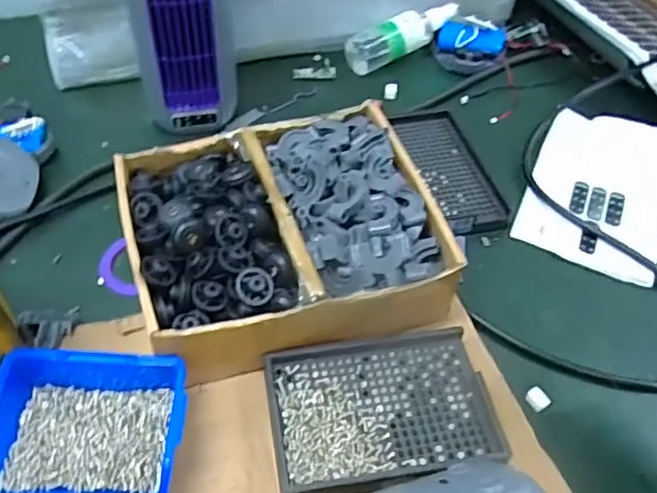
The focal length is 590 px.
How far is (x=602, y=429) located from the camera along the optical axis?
1.292ft

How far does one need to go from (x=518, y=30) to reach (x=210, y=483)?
0.550 meters

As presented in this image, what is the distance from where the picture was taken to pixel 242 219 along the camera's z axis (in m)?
0.388

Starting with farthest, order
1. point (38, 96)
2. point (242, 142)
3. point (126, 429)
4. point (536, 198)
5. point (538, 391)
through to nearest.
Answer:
point (38, 96) > point (536, 198) > point (242, 142) > point (538, 391) > point (126, 429)

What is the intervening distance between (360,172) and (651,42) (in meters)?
0.383

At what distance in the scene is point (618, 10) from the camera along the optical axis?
64.5 centimetres

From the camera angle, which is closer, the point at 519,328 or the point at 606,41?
the point at 519,328

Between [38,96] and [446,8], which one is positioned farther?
[446,8]

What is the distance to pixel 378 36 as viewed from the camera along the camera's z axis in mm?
604

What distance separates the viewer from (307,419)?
36.2 cm

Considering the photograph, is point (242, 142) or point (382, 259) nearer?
point (382, 259)

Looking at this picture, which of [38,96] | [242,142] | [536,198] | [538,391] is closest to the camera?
[538,391]

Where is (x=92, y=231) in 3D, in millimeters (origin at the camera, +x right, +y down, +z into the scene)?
(-194, -12, 475)

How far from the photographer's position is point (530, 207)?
1.678 feet

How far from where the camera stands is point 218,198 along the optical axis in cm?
39.8

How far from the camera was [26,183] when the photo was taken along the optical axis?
0.470 meters

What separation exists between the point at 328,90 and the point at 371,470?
15.08 inches

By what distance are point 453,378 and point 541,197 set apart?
20.5 centimetres

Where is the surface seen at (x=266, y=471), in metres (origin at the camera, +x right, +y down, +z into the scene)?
(-0.038, 0.137, 0.357)

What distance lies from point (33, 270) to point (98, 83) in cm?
22.9

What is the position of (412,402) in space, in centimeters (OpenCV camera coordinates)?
(5.3, 9.8, 37.7)

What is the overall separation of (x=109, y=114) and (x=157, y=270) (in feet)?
0.903

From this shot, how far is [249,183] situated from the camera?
40.2 centimetres
